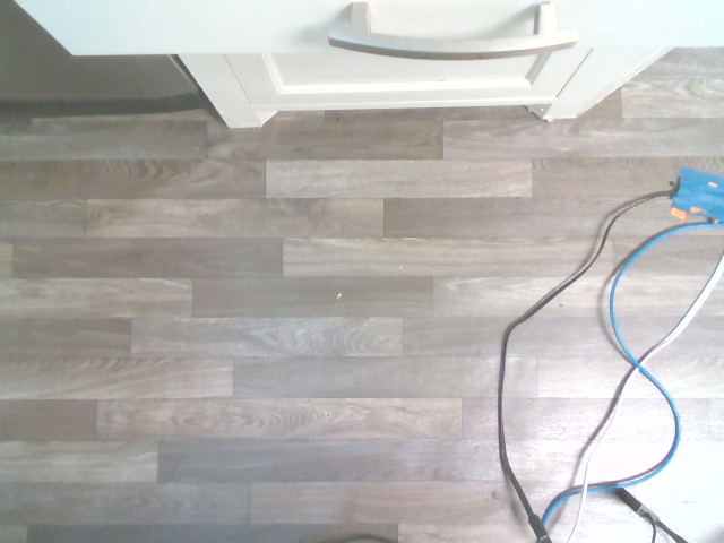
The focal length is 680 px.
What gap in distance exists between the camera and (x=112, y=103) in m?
1.05

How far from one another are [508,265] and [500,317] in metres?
0.09

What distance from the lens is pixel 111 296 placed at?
111.8cm

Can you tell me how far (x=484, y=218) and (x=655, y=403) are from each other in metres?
0.40

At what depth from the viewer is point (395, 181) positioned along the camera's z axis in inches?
44.43

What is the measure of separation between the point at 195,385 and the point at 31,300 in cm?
29.9

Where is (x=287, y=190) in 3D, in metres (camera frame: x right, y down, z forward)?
(-0.125, -0.126, 1.129)

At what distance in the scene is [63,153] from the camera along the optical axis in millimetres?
1135

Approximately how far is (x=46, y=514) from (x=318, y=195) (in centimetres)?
66.6

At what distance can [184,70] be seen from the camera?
37.27 inches

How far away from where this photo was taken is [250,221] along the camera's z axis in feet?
3.69

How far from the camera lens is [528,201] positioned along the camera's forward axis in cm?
112.5

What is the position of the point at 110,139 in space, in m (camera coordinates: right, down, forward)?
(-0.417, -0.209, 1.136)

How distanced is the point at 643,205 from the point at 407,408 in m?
0.51

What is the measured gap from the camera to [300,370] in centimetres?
110.7

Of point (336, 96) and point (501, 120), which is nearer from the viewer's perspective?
point (336, 96)

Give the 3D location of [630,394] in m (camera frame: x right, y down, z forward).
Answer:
(0.425, 0.203, 1.102)

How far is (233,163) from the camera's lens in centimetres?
113.2

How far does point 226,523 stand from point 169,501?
0.10 metres
